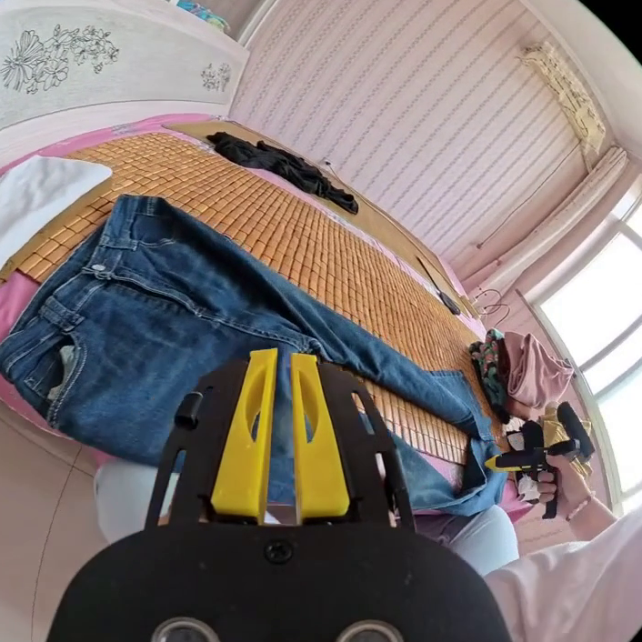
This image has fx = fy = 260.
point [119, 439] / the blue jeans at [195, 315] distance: 21 centimeters.
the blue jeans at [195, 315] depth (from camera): 36 centimeters.
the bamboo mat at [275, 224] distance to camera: 78 centimeters.
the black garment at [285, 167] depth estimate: 117 centimeters.
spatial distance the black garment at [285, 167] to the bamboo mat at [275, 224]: 61 centimeters.
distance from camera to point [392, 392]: 58 centimeters.
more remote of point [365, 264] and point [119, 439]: Point [365, 264].
